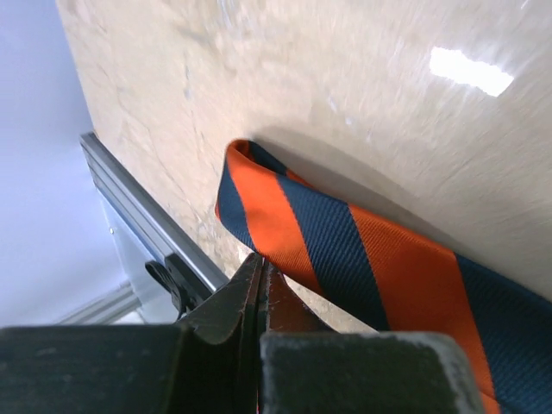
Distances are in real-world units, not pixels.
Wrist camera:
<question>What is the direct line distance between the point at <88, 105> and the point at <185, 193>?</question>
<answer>18.0 cm</answer>
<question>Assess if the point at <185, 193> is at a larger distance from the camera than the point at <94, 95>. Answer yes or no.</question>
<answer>No</answer>
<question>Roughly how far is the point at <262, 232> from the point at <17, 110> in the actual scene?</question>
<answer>33.6 cm</answer>
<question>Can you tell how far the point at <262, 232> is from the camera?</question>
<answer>12.5 cm</answer>
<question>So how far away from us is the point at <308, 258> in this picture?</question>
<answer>11.4 cm</answer>
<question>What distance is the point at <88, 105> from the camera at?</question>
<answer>33.4 cm</answer>
